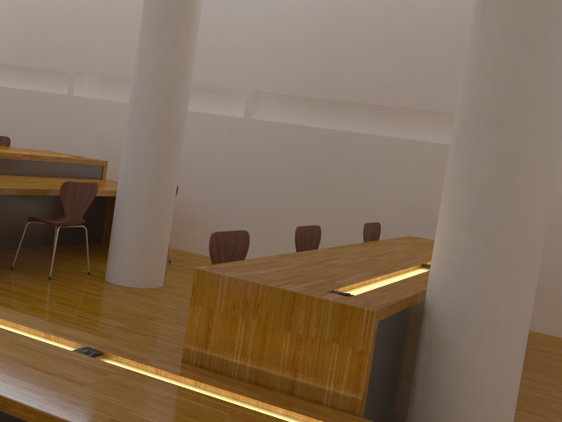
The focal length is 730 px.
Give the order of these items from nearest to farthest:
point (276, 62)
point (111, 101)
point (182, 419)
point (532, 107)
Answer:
1. point (182, 419)
2. point (532, 107)
3. point (276, 62)
4. point (111, 101)

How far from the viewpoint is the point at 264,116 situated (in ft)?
23.2

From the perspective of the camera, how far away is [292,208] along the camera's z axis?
264 inches

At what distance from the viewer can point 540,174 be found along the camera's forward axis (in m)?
2.81

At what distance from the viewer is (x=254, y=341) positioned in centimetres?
277

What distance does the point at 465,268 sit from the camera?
2.85 m

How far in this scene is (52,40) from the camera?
7930 millimetres

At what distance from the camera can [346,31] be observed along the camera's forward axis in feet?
21.2

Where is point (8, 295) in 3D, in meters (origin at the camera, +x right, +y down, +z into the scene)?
(-1.67, 0.51, 4.46)

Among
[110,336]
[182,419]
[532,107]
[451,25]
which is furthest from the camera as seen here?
[451,25]

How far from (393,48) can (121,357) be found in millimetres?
4287

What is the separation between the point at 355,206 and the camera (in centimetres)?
645

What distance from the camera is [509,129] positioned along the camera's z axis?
2781mm

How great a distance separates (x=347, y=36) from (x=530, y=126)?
3.91 meters

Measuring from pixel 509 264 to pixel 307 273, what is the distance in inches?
32.8

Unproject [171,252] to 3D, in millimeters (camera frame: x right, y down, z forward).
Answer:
(-1061, 399, 7026)

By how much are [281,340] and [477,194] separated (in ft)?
3.10

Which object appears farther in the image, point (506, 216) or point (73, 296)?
point (73, 296)

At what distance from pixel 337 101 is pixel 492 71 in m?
3.81

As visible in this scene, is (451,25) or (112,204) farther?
(112,204)

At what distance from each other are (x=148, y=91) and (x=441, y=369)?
3075 mm

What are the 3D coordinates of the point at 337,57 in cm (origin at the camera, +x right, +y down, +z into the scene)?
(51, -138, 651)

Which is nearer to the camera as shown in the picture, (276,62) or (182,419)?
(182,419)
